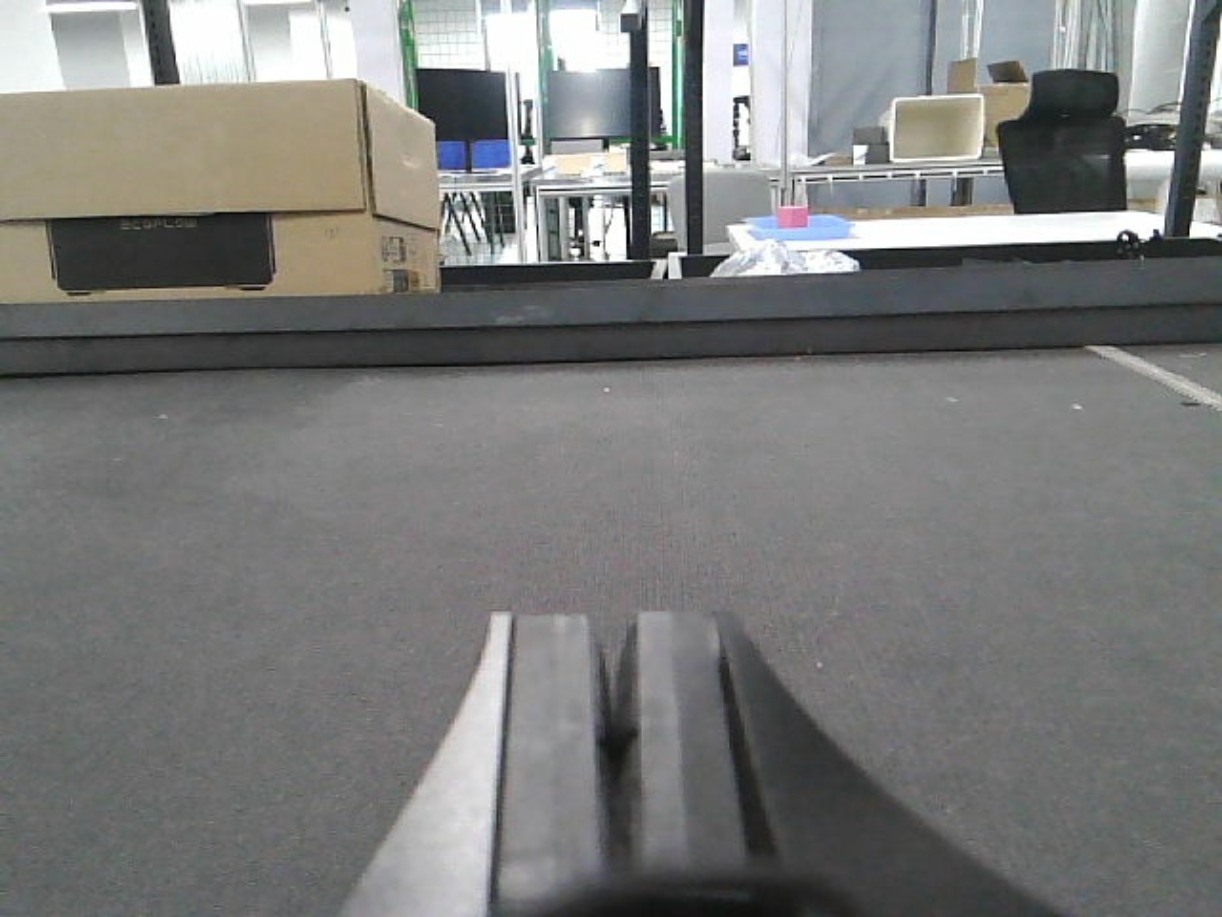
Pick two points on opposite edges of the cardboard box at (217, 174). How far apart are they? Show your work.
Actual size: about 21.5 cm
Opposite edges: (215, 85), (220, 295)
Size in the image = sqrt((220 - 215)^2 + (295 - 85)^2) = 210 px
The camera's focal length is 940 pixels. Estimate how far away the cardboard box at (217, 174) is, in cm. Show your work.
Depth = focal length * actual size / size in the image = 940 * 21.5 / 210 = 96.2 cm
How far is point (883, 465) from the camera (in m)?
0.680
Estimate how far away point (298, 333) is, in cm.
101.7
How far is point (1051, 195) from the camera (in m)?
3.295
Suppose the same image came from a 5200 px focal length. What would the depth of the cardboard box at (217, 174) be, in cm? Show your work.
Depth = focal length * actual size / size in the image = 5200 * 21.5 / 210 = 532.4 cm
